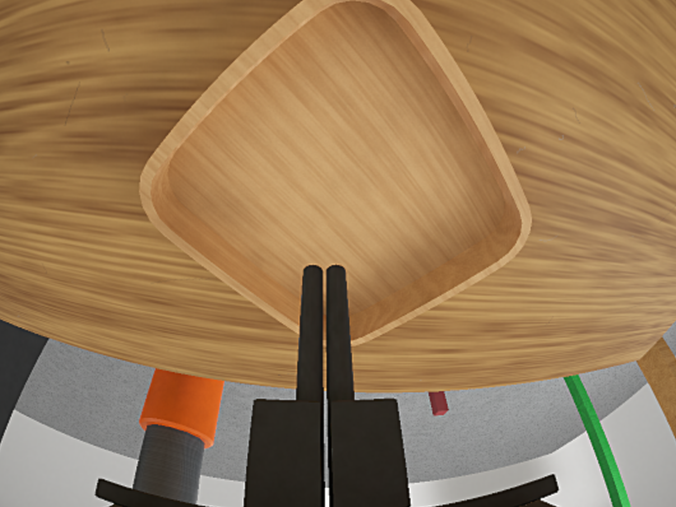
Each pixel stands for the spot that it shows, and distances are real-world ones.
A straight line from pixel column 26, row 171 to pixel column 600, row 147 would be 31.5 centimeters long.
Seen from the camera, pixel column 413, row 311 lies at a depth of 16.2 centimeters.
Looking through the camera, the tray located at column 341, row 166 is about 13.1 centimeters away.
